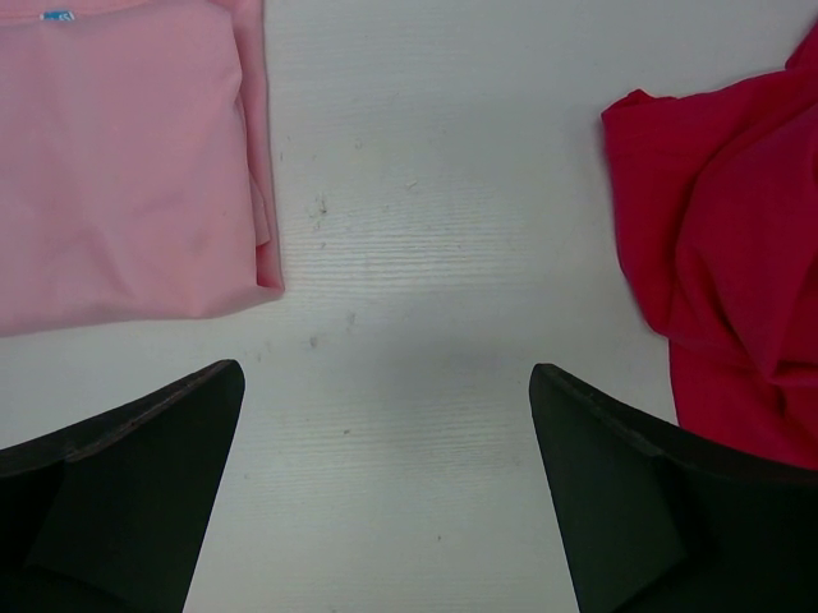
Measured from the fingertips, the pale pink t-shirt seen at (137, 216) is 23.6 cm away.
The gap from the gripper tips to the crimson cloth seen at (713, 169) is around 23.0 cm.
